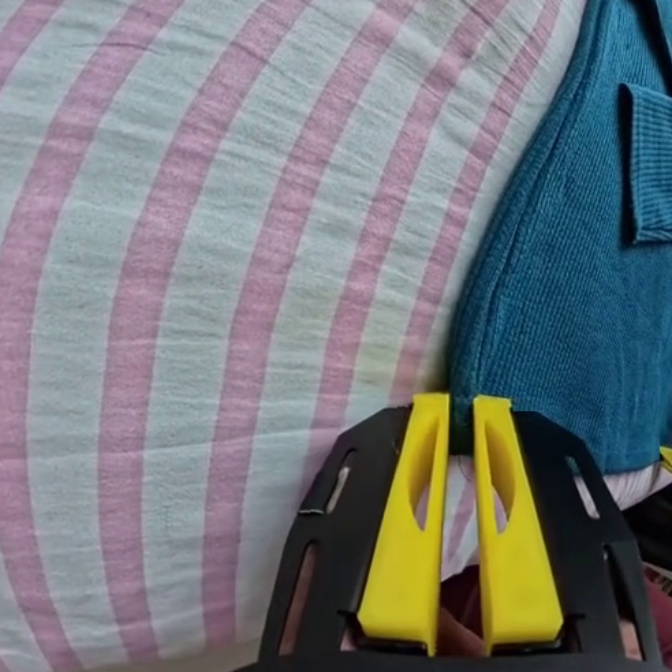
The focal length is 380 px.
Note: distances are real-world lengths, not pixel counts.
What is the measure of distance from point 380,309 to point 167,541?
12.6cm

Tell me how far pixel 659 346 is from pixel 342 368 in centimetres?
43.1

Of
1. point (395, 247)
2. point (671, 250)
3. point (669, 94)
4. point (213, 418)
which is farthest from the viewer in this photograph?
point (671, 250)

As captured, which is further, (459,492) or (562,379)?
(562,379)

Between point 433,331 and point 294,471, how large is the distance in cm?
9.3

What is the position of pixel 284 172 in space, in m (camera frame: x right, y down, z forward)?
(-0.020, -0.058, 0.135)

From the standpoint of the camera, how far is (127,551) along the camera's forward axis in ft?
0.393

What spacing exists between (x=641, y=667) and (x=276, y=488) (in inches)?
5.47

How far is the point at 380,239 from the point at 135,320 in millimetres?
98

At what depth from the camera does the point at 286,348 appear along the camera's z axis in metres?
0.146

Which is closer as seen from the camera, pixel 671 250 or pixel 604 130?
pixel 604 130

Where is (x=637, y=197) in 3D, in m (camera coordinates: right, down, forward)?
(0.240, -0.130, 0.246)

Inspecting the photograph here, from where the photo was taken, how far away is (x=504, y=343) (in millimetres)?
208

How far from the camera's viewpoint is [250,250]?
0.133m

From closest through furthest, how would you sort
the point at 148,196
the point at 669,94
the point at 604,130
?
the point at 148,196, the point at 604,130, the point at 669,94

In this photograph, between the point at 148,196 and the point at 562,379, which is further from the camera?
the point at 562,379

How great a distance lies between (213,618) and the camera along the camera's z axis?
5.65 inches

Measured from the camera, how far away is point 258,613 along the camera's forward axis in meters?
0.156

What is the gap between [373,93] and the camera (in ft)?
0.479

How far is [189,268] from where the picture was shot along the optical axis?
12.3 cm

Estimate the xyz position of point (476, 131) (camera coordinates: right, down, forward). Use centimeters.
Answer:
(6.4, -10.6, 17.4)

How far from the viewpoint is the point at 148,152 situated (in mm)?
111

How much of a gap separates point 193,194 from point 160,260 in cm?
2.3
